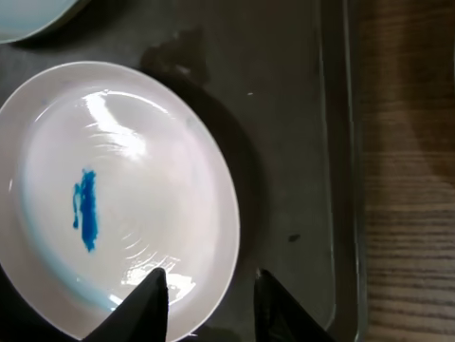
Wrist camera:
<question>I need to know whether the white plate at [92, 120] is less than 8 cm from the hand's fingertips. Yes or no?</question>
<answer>No.</answer>
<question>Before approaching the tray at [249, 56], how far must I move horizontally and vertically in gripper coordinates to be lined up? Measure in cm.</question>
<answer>Right: 2 cm, then up: 6 cm.</answer>
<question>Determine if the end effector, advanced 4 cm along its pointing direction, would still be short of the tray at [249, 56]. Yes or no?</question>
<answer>Yes.</answer>
